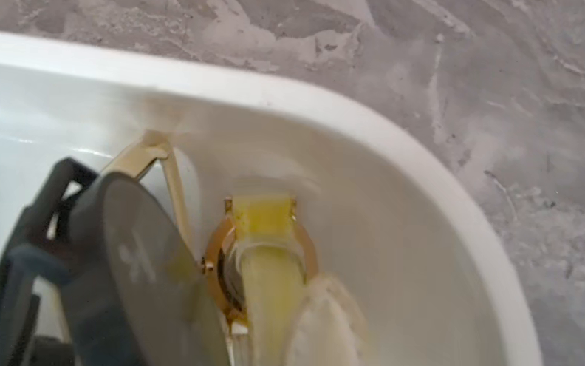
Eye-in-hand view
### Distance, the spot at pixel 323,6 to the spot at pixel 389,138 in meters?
0.079 meters

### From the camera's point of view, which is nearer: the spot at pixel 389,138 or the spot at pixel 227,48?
The spot at pixel 389,138

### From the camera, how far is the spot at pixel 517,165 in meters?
0.159 meters

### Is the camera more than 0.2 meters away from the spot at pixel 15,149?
No

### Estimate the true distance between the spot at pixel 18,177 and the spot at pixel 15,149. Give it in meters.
0.008 meters

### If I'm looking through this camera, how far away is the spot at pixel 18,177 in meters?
0.141 meters

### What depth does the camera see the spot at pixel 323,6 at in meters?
0.153 meters

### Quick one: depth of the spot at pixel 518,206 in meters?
0.159 meters

